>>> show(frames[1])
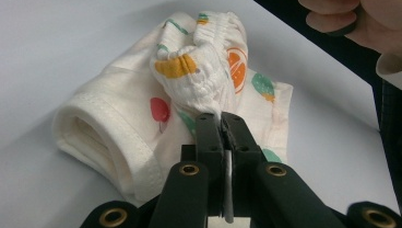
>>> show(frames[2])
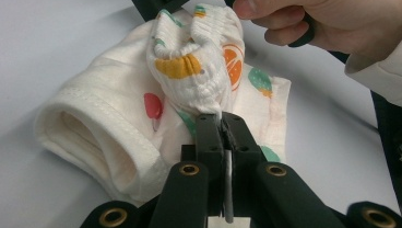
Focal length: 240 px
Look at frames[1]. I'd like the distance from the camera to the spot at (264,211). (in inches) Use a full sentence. From where the picture was taken, the spot at (264,211) is about 2.4 inches away.
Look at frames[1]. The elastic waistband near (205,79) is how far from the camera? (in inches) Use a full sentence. As far as I can tell, the elastic waistband near (205,79) is 3.9 inches from the camera.
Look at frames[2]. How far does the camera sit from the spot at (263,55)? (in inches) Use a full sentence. Along the camera's viewing axis, the spot at (263,55) is 10.2 inches out.
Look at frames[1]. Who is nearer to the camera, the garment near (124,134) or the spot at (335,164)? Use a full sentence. Of the garment near (124,134) and the spot at (335,164), nearest the camera position is the garment near (124,134).
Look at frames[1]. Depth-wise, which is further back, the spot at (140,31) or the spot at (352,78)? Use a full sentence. When the spot at (140,31) and the spot at (352,78) are compared by camera distance, the farther is the spot at (352,78).
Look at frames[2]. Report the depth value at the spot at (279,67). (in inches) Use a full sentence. Measured from the camera, the spot at (279,67) is 10.2 inches away.
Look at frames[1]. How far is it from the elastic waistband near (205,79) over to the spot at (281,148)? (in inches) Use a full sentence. The distance from the elastic waistband near (205,79) to the spot at (281,148) is 4.2 inches.
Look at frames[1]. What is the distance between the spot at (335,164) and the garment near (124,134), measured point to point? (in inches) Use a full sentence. In the real scene, the spot at (335,164) and the garment near (124,134) are separated by 7.5 inches, point to point.
